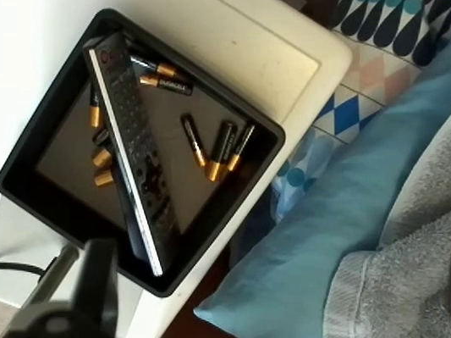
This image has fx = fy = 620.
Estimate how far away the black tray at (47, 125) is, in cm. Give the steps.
Real span ≈ 17.4 cm
Opposite edges: (45, 93), (231, 220)
Apparent span = √((231 - 45)² + (220 - 93)²) = 225 px
Distance = focal length · real span / apparent span = 620 · 17.4 / 225 = 47.9 cm
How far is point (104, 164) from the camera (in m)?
0.518
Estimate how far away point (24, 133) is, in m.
0.485
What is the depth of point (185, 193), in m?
0.532
